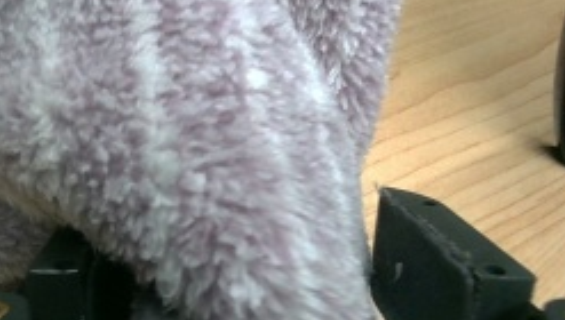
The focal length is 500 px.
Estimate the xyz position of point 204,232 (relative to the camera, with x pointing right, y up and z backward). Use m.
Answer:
(-0.010, -0.009, -0.062)

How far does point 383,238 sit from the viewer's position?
0.314 feet

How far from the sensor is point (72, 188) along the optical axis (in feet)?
0.208

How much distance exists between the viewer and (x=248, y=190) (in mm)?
64

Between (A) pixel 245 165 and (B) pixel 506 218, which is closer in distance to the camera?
(A) pixel 245 165

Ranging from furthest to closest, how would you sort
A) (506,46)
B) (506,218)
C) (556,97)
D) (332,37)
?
1. (506,46)
2. (556,97)
3. (506,218)
4. (332,37)

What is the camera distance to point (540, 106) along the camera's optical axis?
0.235m

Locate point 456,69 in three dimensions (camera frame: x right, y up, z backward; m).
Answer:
(0.074, 0.039, -0.234)

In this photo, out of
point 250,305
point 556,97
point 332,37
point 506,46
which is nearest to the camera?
point 250,305

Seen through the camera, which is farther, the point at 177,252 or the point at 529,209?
the point at 529,209

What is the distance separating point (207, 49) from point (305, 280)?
34 millimetres

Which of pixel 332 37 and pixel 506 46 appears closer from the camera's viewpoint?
pixel 332 37

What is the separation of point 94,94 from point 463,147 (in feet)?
0.545

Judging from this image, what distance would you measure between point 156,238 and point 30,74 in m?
0.033

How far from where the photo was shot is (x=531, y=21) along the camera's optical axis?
0.284 meters

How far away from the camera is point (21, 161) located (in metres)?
0.064

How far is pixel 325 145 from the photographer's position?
0.075 meters

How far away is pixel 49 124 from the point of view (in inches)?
2.48

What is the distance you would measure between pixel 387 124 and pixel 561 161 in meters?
0.074

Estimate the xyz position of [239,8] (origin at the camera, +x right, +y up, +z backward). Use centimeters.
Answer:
(-0.6, 2.1, -7.2)

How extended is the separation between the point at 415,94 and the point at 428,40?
4.3 centimetres

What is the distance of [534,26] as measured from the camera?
0.281 metres
